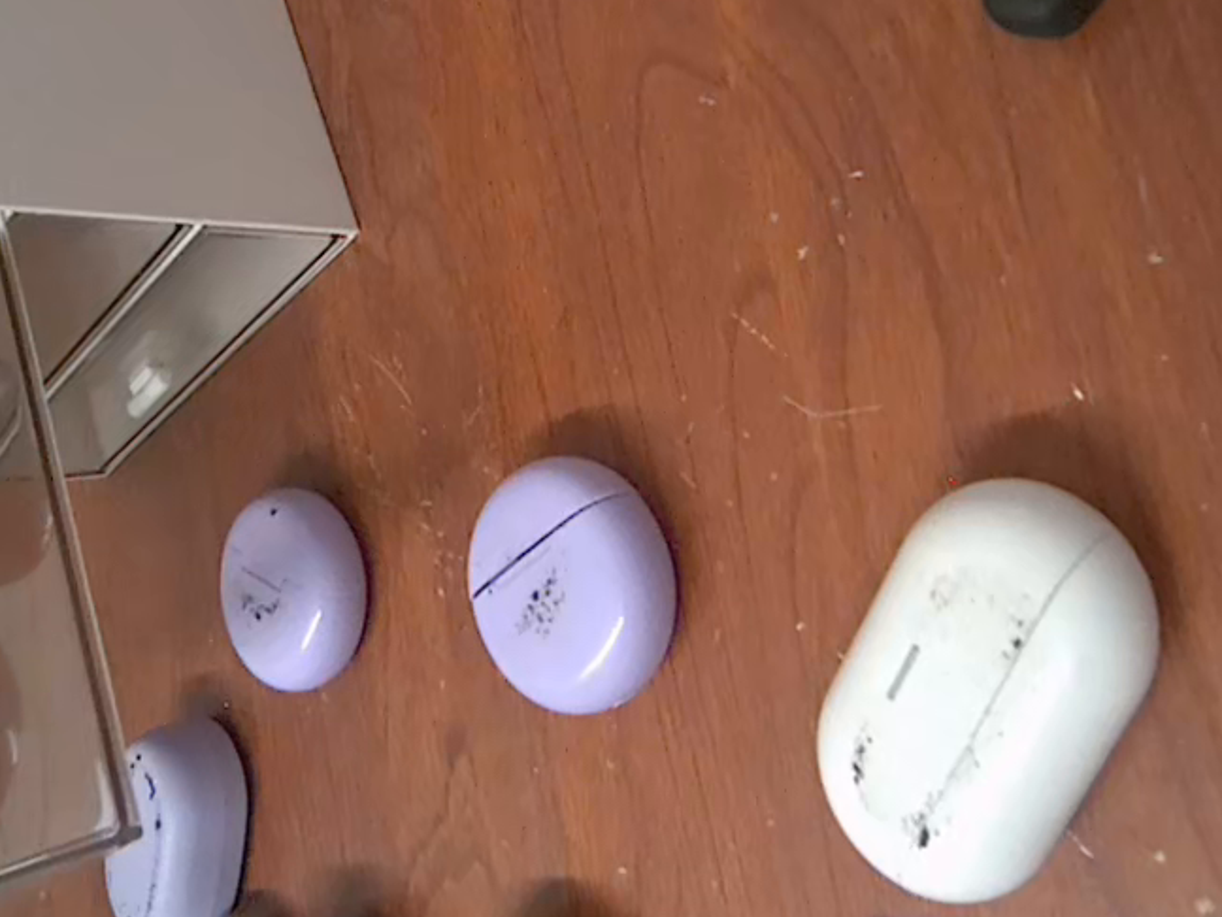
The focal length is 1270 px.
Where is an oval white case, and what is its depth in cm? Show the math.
Location: (985, 687)
Endpoints: (883, 874), (1088, 505)
Size in the image = sqrt((1088 - 883)**2 + (874 - 505)**2) = 422 px
Physical size ~ 6.4 cm
Depth = focal length * physical size / size in the image = 1270 * 6.4 / 422 = 19.3 cm
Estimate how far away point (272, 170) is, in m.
0.328
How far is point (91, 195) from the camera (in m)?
0.288
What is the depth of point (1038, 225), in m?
0.211
